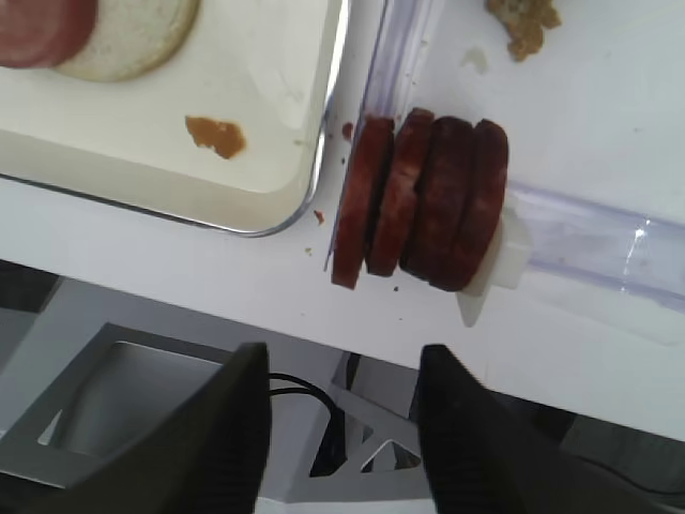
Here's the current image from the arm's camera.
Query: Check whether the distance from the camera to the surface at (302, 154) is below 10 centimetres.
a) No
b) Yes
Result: a
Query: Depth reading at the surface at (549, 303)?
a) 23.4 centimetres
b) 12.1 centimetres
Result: a
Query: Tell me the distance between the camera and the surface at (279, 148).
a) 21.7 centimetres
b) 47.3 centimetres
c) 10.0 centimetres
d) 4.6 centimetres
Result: a
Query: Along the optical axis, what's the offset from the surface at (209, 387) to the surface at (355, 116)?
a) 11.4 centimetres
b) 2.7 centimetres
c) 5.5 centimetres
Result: a
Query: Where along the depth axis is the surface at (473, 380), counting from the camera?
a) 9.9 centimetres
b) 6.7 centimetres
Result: a
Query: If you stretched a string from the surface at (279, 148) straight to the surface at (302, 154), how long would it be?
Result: 1.0 centimetres
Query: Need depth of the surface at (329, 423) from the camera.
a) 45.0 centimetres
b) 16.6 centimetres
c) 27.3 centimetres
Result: a
